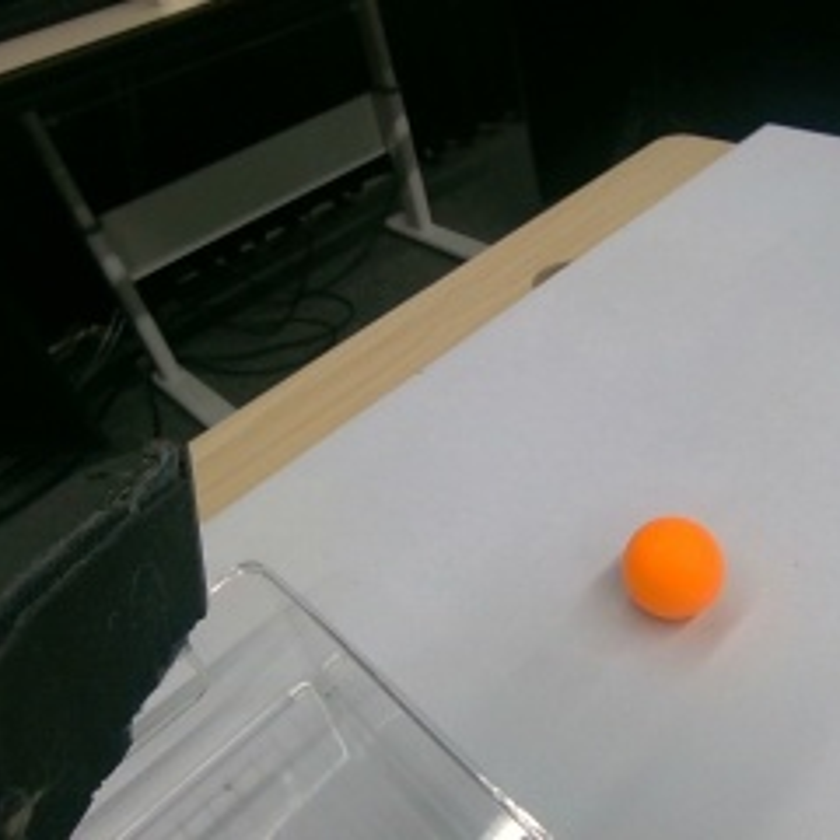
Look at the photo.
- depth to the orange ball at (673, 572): 29.5cm
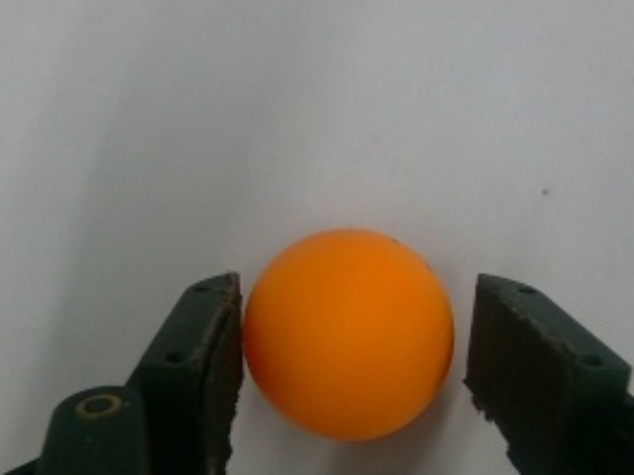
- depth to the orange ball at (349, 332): 8.1cm
